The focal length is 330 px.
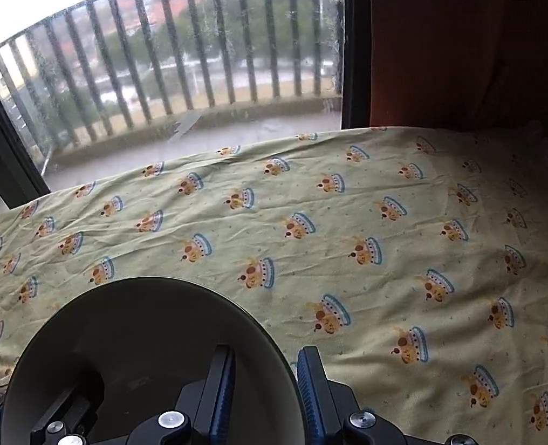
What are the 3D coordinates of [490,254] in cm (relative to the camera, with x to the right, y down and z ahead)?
(25.1, 2.7, 32.5)

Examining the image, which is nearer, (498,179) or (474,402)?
(474,402)

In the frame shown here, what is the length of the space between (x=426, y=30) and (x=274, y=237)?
38.5 cm

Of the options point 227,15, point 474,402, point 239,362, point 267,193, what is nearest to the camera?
point 239,362

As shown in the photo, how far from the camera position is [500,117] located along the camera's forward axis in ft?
1.55

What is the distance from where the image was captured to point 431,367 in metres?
0.25

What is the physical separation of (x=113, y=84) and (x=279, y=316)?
21.66 inches

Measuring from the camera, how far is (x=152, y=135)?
65.8cm

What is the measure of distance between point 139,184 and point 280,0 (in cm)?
40.7

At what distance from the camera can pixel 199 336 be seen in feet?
0.39

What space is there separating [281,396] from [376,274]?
0.25 meters

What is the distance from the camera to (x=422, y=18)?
1.271 feet

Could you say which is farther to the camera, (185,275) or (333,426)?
(185,275)

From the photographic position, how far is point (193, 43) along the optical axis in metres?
0.54

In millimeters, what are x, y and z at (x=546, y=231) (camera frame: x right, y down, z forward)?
(379, -6, 348)

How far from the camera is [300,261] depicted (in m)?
0.34

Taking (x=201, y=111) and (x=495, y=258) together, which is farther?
(x=201, y=111)

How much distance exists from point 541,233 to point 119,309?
485mm

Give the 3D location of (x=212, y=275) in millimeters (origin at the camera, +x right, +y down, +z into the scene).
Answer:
(-64, 54, 337)

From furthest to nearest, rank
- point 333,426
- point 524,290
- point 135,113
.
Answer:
point 135,113 → point 524,290 → point 333,426

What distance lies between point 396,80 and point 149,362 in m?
0.53

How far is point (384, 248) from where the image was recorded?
1.137 ft

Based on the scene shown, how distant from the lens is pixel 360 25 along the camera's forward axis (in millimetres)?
526
